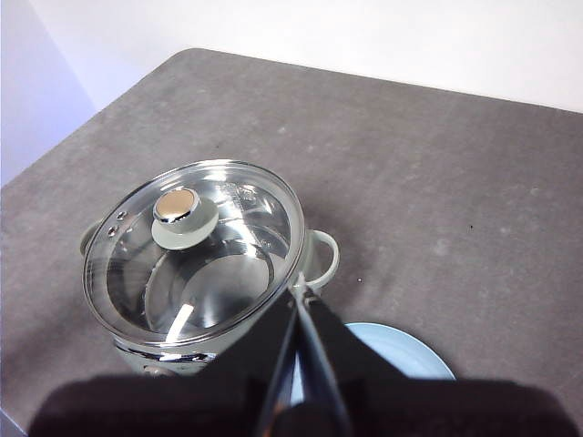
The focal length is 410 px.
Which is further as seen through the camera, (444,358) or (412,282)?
(412,282)

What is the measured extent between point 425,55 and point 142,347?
2.130 feet

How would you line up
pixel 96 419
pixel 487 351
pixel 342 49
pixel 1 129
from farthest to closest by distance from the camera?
pixel 1 129 → pixel 342 49 → pixel 487 351 → pixel 96 419

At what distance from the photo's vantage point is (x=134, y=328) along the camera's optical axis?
404 millimetres

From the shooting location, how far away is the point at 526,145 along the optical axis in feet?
2.052

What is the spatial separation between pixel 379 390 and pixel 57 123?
1678 millimetres

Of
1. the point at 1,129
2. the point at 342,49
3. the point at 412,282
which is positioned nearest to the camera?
the point at 412,282

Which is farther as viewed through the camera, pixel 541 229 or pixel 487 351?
pixel 541 229

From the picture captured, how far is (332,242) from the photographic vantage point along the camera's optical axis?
16.70 inches

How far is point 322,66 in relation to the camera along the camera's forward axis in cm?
86.4

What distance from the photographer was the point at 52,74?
4.516ft

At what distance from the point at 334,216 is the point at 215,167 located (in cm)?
19.4

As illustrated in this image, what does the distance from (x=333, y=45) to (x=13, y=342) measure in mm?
731

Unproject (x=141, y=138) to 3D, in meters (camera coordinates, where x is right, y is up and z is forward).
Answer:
(-0.307, 0.153, 0.804)

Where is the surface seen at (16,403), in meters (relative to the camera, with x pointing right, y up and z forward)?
(-0.342, -0.227, 0.495)

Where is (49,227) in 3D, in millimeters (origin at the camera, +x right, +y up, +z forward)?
(-413, -17, 685)

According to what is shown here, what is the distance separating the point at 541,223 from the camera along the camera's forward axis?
0.535m

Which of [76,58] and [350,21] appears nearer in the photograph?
[350,21]

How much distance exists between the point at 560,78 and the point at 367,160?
1.050 ft

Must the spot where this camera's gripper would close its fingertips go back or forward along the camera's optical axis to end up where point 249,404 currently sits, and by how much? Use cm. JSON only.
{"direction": "back", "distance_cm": 7.6}

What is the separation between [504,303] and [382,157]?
28.8 centimetres

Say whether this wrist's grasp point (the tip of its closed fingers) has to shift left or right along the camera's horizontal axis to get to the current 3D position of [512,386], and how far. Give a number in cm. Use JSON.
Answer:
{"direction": "right", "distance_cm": 3.0}

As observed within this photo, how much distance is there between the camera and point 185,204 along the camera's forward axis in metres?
0.395

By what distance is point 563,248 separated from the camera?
0.508 meters

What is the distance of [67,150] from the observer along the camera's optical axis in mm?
818

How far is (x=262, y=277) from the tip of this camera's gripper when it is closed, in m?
0.399

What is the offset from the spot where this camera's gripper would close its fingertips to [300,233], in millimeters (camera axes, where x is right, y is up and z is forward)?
(1, 9, 287)
